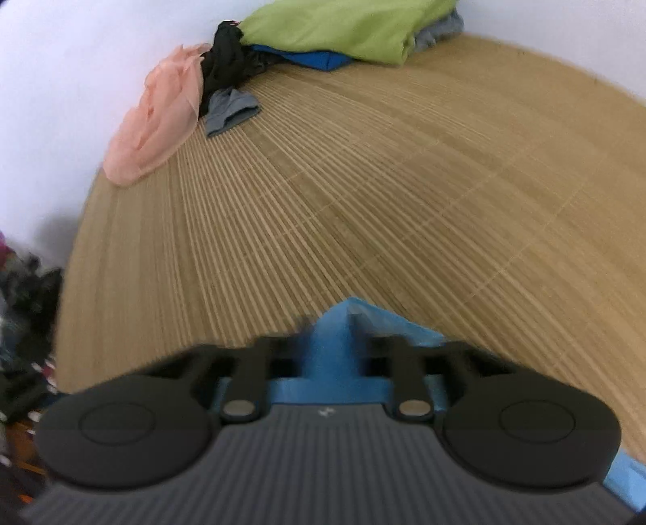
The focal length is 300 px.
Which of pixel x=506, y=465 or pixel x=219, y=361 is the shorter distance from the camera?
pixel x=506, y=465
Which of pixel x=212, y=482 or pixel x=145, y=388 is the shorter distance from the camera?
pixel x=212, y=482
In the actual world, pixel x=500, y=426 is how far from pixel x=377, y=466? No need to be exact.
about 0.03 m
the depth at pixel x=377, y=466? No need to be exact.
about 0.04 m
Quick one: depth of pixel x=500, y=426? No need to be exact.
about 0.05 m
